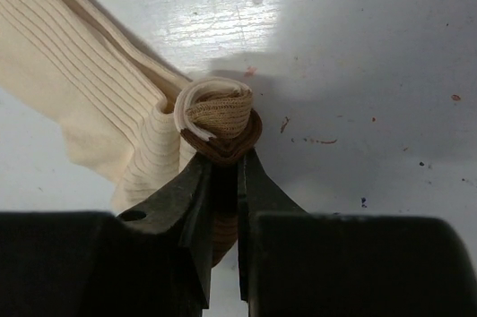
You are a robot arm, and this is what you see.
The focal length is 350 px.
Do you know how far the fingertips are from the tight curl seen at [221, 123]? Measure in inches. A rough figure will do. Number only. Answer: 1
